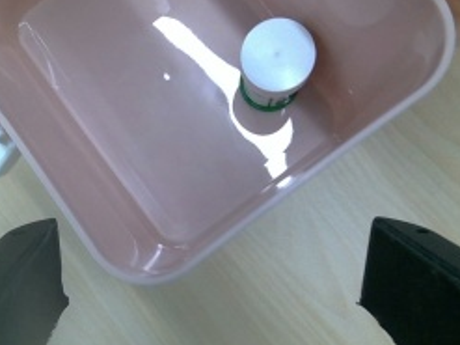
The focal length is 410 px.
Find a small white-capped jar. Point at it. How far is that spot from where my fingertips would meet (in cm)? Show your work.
Where the fingertips would meet: at (208, 239), depth ≈ 11.2 cm
Small white-capped jar: at (278, 64), depth ≈ 22.0 cm
Ahead = object depth - fingertip depth = 22.0 - 11.2 = 10.8 cm
Right of the fingertips ≈ 4.7 cm
Down from the fingertips ≈ -8.9 cm
Straight-line distance = sqrt(ahead^2 + right^2 + down^2) = sqrt(10.8^2 + 4.7^2 + (-8.9)^2) = 14.8 cm
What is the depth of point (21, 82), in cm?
23.8
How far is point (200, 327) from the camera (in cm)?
28.4
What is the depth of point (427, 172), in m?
0.268
